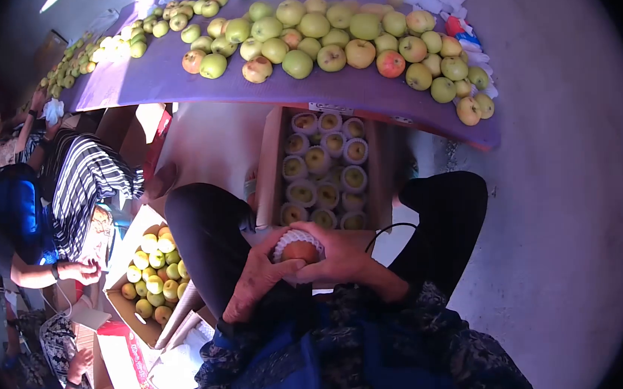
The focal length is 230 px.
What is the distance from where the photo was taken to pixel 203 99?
18.55 inches

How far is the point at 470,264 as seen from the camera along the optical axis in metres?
0.518

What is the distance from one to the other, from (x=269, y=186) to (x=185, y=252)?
0.996 feet

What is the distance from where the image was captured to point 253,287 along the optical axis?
1.016 ft

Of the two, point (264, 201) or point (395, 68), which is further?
point (264, 201)

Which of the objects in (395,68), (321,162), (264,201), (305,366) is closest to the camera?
(305,366)

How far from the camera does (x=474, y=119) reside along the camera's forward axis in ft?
1.307

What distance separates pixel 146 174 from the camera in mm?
817

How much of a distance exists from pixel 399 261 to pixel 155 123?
40.63 inches

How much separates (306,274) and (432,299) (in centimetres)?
20.3

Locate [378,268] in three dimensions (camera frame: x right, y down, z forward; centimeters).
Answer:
(9.4, 10.5, 30.4)

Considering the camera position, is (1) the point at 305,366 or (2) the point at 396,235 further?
(2) the point at 396,235

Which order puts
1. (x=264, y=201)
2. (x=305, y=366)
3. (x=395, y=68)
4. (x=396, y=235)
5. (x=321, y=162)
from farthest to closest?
1. (x=396, y=235)
2. (x=321, y=162)
3. (x=264, y=201)
4. (x=395, y=68)
5. (x=305, y=366)

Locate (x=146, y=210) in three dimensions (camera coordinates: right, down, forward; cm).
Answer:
(-52.5, 5.3, 59.6)

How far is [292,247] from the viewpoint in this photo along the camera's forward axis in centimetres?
34.9

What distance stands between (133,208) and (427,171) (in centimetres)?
135.7

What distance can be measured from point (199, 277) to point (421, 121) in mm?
563

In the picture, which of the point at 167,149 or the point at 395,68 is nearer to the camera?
the point at 395,68

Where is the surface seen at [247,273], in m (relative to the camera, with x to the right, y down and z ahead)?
(-0.096, 0.120, 0.325)

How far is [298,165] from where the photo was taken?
0.677 metres

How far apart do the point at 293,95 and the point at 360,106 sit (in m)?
0.149

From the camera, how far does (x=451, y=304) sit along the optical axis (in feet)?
1.826

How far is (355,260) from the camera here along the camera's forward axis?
0.991ft
